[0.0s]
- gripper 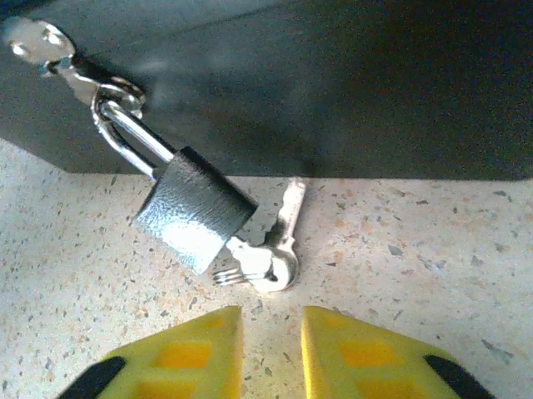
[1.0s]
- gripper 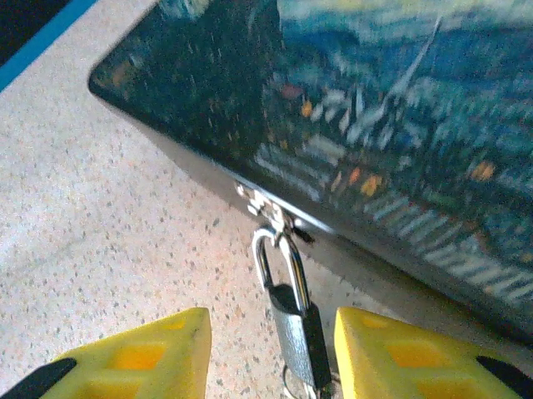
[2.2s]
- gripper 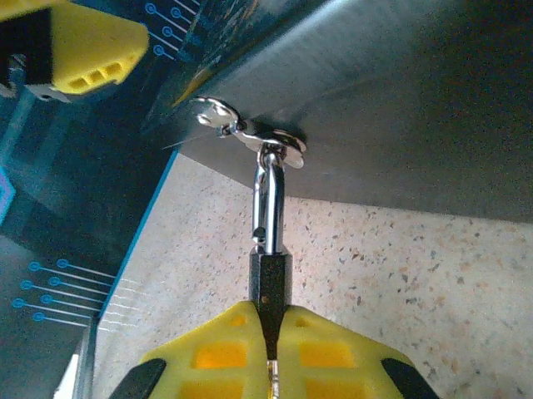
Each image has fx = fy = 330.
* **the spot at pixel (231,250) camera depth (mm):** 235
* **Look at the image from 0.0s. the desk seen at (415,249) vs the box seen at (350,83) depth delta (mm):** 24
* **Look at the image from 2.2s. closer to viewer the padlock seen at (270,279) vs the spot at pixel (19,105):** padlock seen at (270,279)
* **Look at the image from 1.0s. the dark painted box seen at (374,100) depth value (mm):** 87
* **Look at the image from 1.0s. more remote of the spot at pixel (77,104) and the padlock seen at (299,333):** spot at pixel (77,104)
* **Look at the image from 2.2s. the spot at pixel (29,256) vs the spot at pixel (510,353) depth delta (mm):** 498
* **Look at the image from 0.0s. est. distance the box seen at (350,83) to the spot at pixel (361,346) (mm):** 59
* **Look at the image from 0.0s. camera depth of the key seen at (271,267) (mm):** 106
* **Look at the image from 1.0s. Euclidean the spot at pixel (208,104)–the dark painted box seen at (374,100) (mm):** 55
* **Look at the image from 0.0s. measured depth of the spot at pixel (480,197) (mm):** 96
